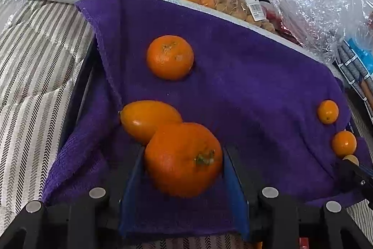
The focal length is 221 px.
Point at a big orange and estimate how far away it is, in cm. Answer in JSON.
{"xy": [183, 160], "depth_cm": 10.1}
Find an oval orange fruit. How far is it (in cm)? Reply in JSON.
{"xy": [147, 118], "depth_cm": 13.6}
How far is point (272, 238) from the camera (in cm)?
5.3
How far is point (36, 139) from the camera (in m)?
0.126
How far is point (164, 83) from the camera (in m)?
0.190
